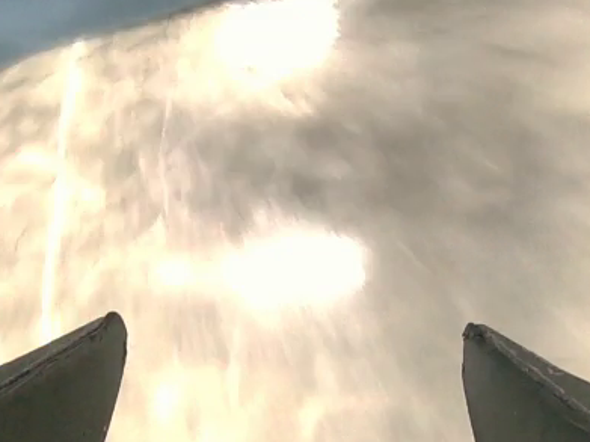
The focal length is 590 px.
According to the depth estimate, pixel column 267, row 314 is 21 centimetres from the camera.
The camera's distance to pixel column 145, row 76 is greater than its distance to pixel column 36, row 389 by 9 centimetres.
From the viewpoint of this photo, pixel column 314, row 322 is 21 centimetres away.
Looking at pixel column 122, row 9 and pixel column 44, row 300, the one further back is pixel column 44, row 300.
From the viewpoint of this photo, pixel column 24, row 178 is 21 centimetres away.
